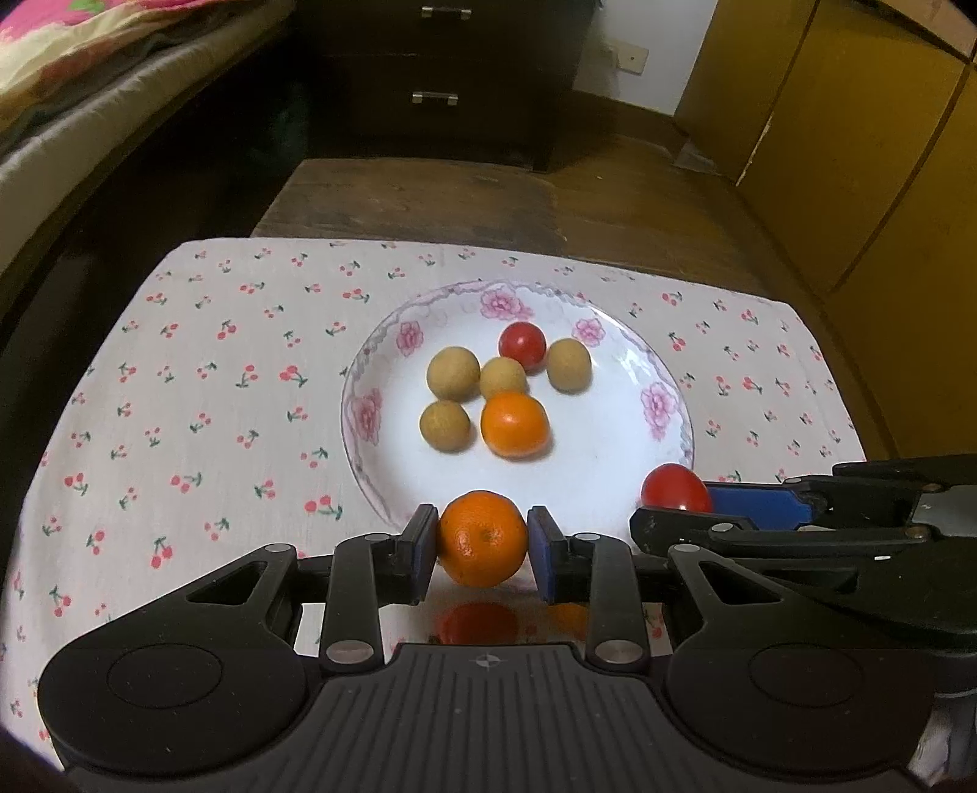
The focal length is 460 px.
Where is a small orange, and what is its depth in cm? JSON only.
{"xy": [483, 538], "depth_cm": 14.3}
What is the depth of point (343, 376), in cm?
26.4
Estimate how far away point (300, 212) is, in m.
0.36
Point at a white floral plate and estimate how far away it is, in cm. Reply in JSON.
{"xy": [629, 425], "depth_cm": 26.0}
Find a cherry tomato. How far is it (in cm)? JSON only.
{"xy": [670, 485], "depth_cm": 17.3}
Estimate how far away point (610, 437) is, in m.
0.26
